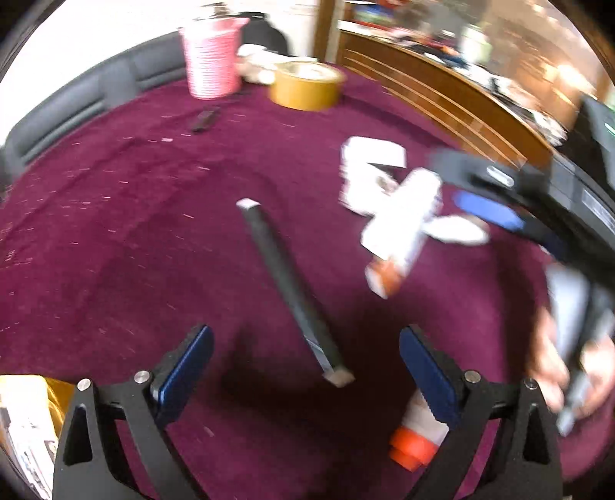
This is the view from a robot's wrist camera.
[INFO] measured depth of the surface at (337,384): 14 cm
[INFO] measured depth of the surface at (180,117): 27 cm
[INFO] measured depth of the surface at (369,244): 17 cm
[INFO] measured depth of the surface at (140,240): 17 cm
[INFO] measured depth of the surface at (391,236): 17 cm
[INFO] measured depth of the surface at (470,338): 16 cm
